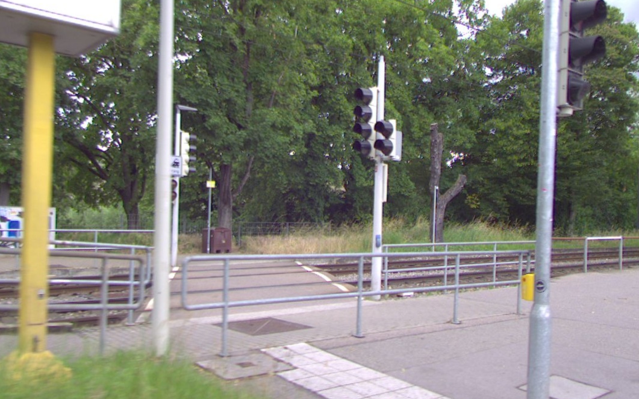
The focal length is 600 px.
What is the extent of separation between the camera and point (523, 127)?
1245 inches

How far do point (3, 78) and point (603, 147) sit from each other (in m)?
31.9

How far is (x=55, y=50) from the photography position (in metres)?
3.91

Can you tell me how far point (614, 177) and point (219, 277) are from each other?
127 feet

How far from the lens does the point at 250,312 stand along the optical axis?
8114mm

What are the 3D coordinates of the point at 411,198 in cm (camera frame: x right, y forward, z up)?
(482, 3214, -1)

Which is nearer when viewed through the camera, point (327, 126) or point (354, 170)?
point (327, 126)

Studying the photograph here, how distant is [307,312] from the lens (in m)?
8.29

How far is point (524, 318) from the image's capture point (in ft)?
27.5

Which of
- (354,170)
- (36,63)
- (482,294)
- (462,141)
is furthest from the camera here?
(462,141)

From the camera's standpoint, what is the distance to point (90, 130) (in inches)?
1161

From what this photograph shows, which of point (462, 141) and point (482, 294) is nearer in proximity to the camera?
point (482, 294)

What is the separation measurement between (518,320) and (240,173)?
20.3 meters

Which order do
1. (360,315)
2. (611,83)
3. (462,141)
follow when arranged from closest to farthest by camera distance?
(360,315)
(462,141)
(611,83)

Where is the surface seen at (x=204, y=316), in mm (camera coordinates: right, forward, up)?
(-1521, 7765, -1483)

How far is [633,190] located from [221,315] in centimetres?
4336

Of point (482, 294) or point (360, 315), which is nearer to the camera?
point (360, 315)

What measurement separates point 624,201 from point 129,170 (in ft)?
111

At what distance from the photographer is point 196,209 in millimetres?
56415

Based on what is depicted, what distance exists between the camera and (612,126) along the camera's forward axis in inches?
1444

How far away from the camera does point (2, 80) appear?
55.5 ft

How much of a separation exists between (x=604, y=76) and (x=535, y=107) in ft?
14.0

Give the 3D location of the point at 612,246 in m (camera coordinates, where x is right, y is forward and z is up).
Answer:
(15.28, 32.34, -2.41)
